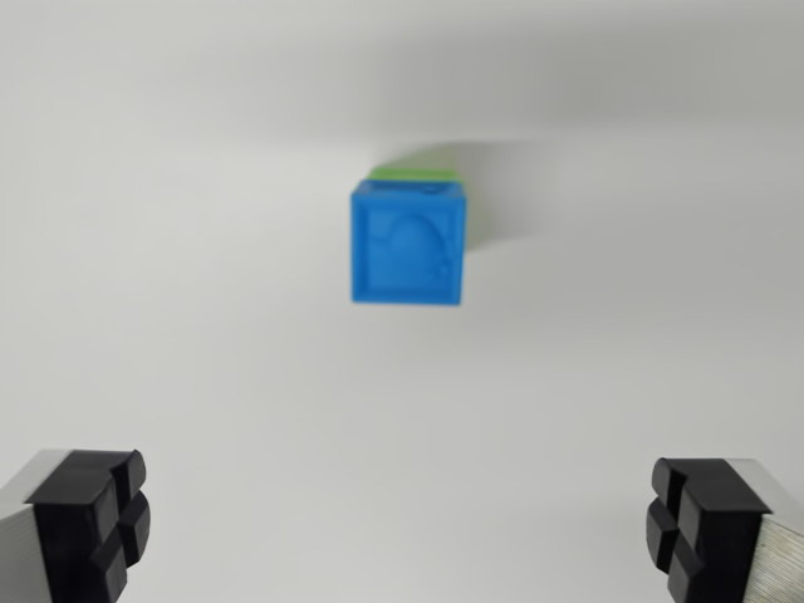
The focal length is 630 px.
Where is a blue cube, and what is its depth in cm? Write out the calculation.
Pixel: (408, 225)
Endpoints: (352, 241), (464, 241)
Apparent span = 464 − 352 = 112 px
Real span ≈ 5.3 cm
Depth = focal length × real span / apparent span = 630 × 5.3 / 112 = 29.8 cm
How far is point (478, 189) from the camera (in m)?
0.396
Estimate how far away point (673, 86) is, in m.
0.376
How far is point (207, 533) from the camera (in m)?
0.474
